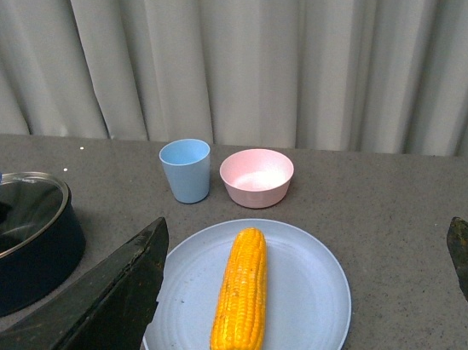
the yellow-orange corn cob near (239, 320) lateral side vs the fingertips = left
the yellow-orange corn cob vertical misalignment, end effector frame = down: 23.0 centimetres
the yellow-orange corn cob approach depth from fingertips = 12.0 centimetres
